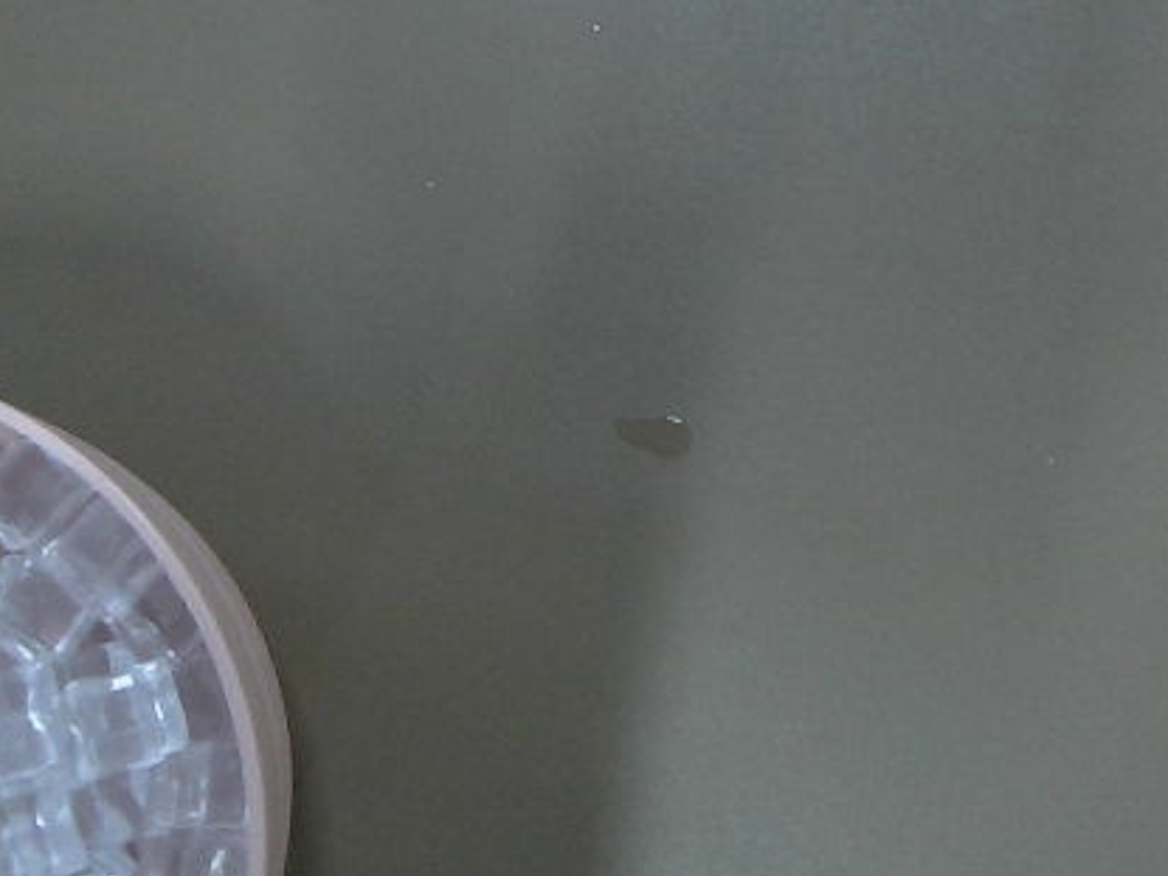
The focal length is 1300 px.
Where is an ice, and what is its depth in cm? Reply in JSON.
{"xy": [122, 716], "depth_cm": 30.9}
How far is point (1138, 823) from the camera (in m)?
0.36
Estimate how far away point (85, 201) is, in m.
0.37
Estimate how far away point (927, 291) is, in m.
0.37
